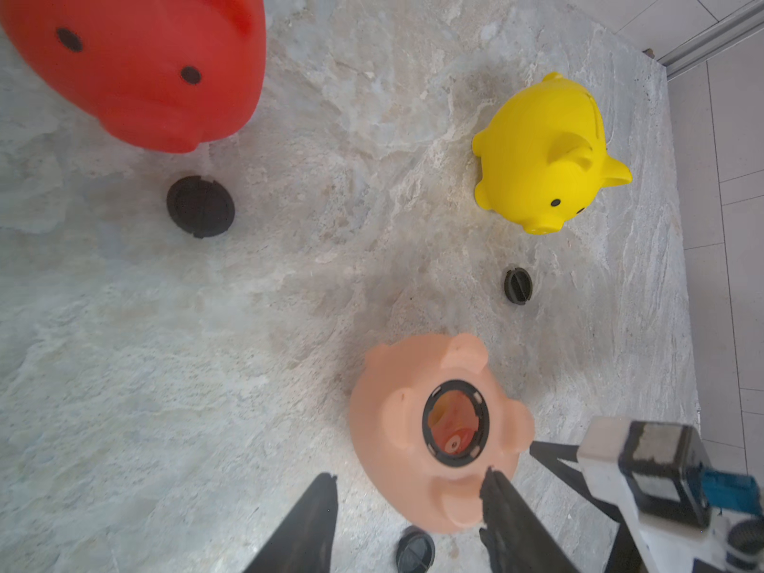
Operator: Seen from my wrist camera, is the round black cap near x=201, y=207 above or below my line, and how far? No need to be exact.
Robot: Up 5 cm
Operator: Determine the vertical component, in the gripper camera image, of the red plastic piggy bank near x=160, y=64's offset from the gripper's pointing line. No need to be exact.
Robot: Up 11 cm
Operator: to point at the yellow piggy bank near x=548, y=165 how must the gripper move in left right and up down
No need to be exact.
Robot: Right 11 cm / up 6 cm
Operator: I need to line up with the red plastic piggy bank near x=160, y=64. How far sideways? No need to be exact.
Robot: Left 10 cm
Operator: The round black cap near x=201, y=207 sits on which side of the fingers, left or right?
Robot: Left
Operator: Ignoring left-right and up-down, how far ahead of the fingers along the gripper's pointing direction is the round black cap near x=201, y=207? No need to be exact.
Robot: 14 cm
Operator: Determine if the end effector, advanced 40 cm along its pointing direction, would still be short of the yellow piggy bank near x=548, y=165. Yes or no?
Robot: No
